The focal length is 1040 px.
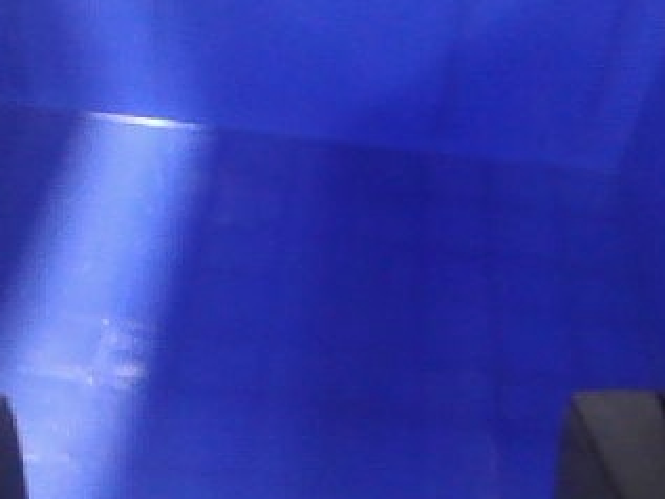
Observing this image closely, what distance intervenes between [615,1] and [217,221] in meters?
0.199

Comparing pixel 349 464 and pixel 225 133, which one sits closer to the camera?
pixel 349 464

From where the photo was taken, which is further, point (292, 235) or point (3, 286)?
point (292, 235)

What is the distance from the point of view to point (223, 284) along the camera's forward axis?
17.61 inches

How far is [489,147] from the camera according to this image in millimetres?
512

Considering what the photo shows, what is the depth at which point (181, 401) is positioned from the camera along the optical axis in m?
0.403

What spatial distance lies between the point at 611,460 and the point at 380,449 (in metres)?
0.298

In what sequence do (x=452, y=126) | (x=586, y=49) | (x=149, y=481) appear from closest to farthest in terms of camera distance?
(x=149, y=481)
(x=586, y=49)
(x=452, y=126)

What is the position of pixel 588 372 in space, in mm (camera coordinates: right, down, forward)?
(103, 49, 434)

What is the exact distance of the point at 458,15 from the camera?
1.515 ft

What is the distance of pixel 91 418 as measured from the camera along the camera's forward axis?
15.45 inches

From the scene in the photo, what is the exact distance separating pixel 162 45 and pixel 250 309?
13.8 centimetres

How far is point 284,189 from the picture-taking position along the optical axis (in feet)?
1.616

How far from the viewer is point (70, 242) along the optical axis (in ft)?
1.496

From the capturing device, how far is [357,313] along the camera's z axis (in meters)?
0.444

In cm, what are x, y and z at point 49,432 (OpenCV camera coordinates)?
(-10.5, 6.8, 38.6)

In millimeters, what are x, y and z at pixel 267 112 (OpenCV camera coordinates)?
(-32, -68, 507)

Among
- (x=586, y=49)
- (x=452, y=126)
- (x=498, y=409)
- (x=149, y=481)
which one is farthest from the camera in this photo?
(x=452, y=126)

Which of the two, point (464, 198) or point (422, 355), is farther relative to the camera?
point (464, 198)

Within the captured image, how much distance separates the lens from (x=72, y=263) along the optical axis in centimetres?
44.7

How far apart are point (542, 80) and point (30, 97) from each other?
0.819ft

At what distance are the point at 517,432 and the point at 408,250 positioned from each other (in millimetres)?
100

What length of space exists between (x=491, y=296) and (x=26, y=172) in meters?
0.223
